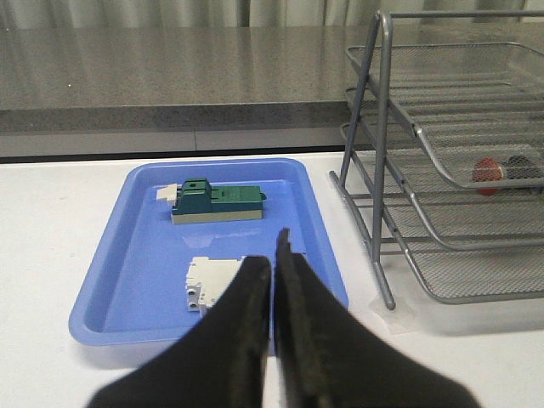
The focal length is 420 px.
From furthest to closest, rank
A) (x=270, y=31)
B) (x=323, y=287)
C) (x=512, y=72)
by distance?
(x=270, y=31) > (x=512, y=72) > (x=323, y=287)

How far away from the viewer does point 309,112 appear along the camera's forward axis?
0.690m

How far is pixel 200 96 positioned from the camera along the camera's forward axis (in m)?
0.701

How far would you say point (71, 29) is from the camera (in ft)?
3.811

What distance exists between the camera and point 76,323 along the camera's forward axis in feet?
1.245

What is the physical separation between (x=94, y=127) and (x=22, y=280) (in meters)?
0.287

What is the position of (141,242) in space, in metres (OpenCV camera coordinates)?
(-0.163, 0.071, 0.518)

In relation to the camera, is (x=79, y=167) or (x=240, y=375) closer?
(x=240, y=375)

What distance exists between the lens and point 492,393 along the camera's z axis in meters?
0.358

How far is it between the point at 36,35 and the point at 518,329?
4.024 ft

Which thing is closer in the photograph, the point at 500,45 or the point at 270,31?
the point at 500,45

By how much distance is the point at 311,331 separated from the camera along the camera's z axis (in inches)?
2.91

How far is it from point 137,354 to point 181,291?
81 millimetres

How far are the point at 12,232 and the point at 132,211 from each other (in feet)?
0.503

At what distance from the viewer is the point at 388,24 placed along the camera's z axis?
1.306 ft

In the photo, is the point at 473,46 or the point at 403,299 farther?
the point at 473,46

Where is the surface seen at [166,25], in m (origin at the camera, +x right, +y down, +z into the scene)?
(-0.303, -0.453, 1.193)

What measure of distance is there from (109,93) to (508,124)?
60.0cm

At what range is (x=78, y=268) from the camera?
48.6 centimetres

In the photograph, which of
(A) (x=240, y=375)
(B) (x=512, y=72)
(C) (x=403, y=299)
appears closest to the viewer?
(A) (x=240, y=375)

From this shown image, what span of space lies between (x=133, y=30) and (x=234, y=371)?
4.051ft

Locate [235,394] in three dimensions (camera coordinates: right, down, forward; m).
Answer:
(-0.005, 0.030, 0.060)

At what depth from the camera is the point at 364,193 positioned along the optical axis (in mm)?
605
